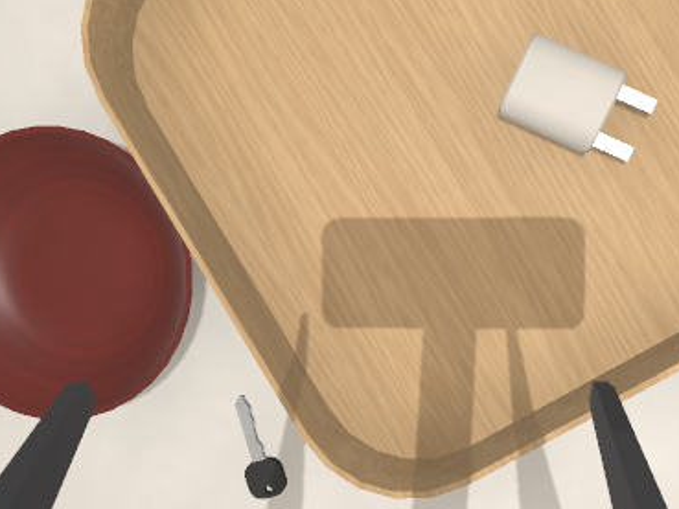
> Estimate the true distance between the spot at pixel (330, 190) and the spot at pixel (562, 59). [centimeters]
About 12.0 centimeters apart.
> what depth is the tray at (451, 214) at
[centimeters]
It's roughly 32.4 centimeters from the lens.
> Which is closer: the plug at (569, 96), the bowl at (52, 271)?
Should be the plug.
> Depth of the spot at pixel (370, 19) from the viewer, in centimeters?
32.4 centimeters or so.
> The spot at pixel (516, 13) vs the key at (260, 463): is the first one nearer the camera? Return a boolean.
true
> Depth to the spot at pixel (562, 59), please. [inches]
Close to 11.1 inches.
